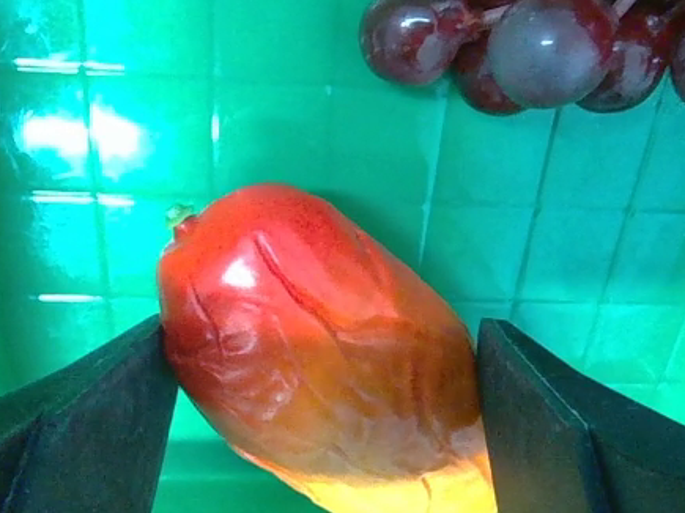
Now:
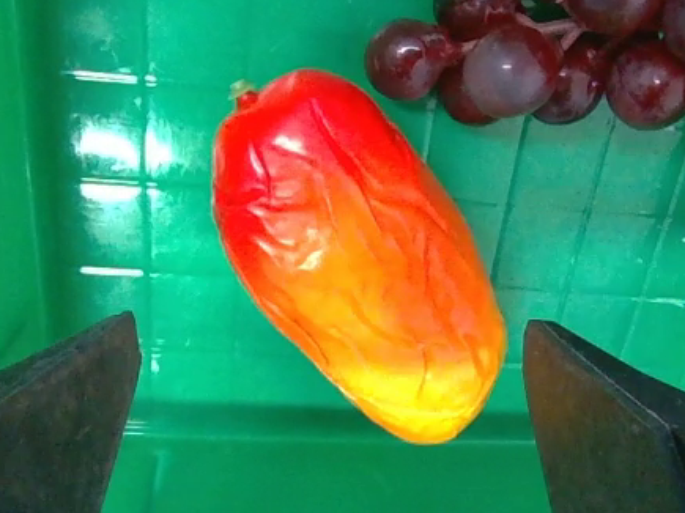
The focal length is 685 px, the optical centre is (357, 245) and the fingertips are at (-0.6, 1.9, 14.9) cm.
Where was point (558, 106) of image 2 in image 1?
[607, 90]
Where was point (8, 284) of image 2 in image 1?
out of view
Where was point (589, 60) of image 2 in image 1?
[650, 29]
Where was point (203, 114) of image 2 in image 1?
[162, 106]
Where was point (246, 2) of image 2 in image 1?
out of view
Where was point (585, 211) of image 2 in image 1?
[627, 210]
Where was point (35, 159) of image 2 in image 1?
out of view
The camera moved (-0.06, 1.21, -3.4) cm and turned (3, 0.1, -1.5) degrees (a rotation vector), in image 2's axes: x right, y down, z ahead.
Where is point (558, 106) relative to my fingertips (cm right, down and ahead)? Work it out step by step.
Match in image 1: (607, 90)
Lens distortion: small
With the camera's turn undone = (607, 90) rotated by (-3, -0.1, 1.5) degrees = (607, 134)
Shift in x = 607 - 558 = 49 px
Pixels from centre = 607 - 357 = 250 px
Depth = (focal length · move right - pixels from centre · move ahead) / shift = (685 · (-0.06) - 250 · (-3.4)) / 49 = (-41.1 - (-850)) / 49 = 808.9 / 49 = 16.5 cm
Right of the camera = (x - centre x) · depth / focal length = (558 - 357) · 16.5 / 685 = 4.8 cm
Down from the camera = (y - centre y) · depth / focal length = (106 - 245) · 16.5 / 685 = -3.3 cm
From the fingertips = (right, down, depth) - fingertips = (4.8, -3.3, 16.5) - (-0.6, 1.9, 14.9) = (5.4, -5.2, 1.6) cm
If I closed now, would that point be between the fingertips? no
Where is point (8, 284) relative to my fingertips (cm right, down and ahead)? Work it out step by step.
Match in image 1: out of view, so can't triangulate
Depth by eye ≈ 17.3 cm
Right of the camera = (x - centre x) · depth / focal length = (8 - 357) · 17.3 / 685 = -8.8 cm
Down from the camera = (y - centre y) · depth / focal length = (284 - 245) · 17.3 / 685 = 1.0 cm
From the fingertips = (right, down, depth) - fingertips = (-8.8, 1.0, 17.3) - (-0.6, 1.9, 14.9) = (-8.2, -0.9, 2.4) cm
If I closed now, would that point be between the fingertips? no
